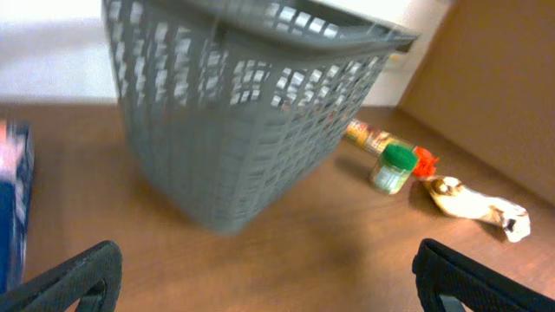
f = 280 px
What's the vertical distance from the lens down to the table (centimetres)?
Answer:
30.8 centimetres
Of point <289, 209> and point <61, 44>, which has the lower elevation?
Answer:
point <289, 209>
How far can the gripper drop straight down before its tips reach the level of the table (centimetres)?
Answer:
22.9 centimetres
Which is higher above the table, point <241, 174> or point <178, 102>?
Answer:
point <178, 102>
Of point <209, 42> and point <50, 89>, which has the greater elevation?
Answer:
point <209, 42>
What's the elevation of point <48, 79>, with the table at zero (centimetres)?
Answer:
3.7 centimetres
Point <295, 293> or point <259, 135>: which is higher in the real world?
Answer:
point <259, 135>
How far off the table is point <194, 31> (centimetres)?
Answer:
25.0 centimetres
